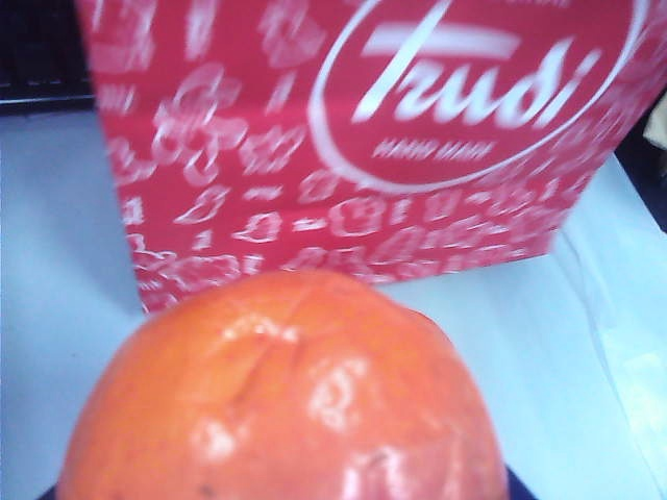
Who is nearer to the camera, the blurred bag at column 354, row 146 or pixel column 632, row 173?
Of the blurred bag at column 354, row 146 and pixel column 632, row 173, nearest the camera position is the blurred bag at column 354, row 146.
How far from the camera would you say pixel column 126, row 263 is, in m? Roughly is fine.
Along the camera's viewing axis, pixel column 126, row 263 is 0.25 metres out.
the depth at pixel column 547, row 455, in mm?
Pixel column 547, row 455 appears at a camera distance of 287 millimetres.
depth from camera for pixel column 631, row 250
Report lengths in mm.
From where the picture was taken, pixel column 631, row 250 is about 371 millimetres away.
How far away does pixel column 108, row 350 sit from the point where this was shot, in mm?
Pixel column 108, row 350 has a depth from the camera of 233 millimetres.
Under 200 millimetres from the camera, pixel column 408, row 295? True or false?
false
